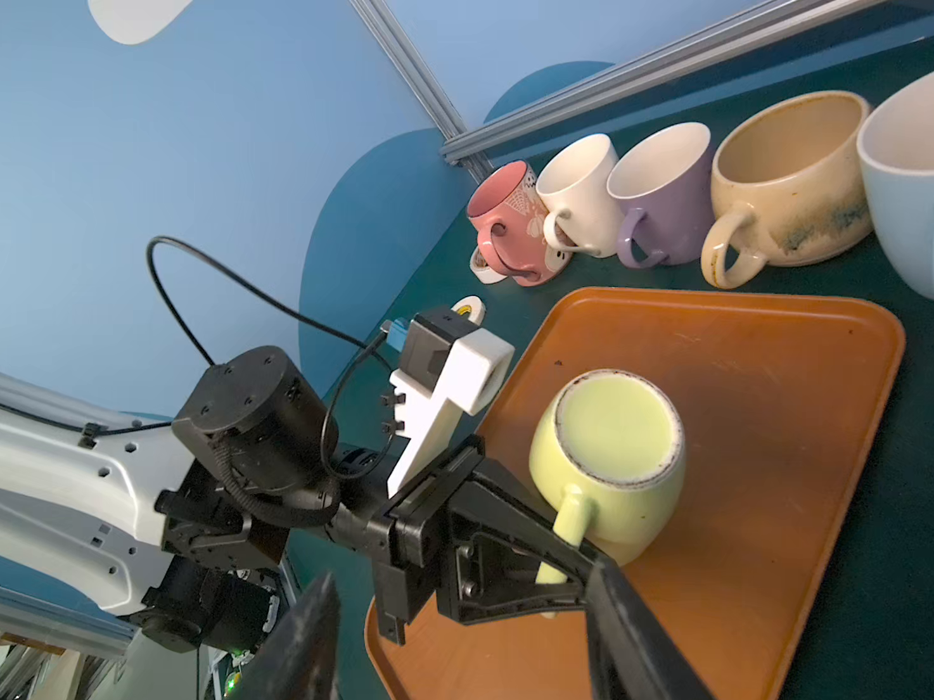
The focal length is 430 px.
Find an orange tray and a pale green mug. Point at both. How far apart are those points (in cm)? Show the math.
Orange tray: pixel (783, 407), depth ≈ 27.6 cm
Pale green mug: pixel (613, 453), depth ≈ 20.0 cm
Difference in the image plane ≈ 14.2 cm
Depth difference = 27.6 - 20.0 = 7.6 cm
Straight-line distance = sqrt(difference in the image plane^2 + depth difference^2) = sqrt(14.2^2 + 7.6^2) = 16.1 cm
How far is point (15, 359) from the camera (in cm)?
57.7
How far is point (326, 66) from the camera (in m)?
0.70
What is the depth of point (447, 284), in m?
0.71
